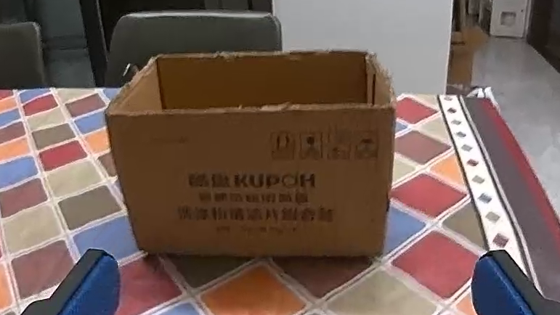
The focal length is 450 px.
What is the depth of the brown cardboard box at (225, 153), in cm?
36.4
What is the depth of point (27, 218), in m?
0.451
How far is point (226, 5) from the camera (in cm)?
169.3
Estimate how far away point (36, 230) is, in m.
0.433
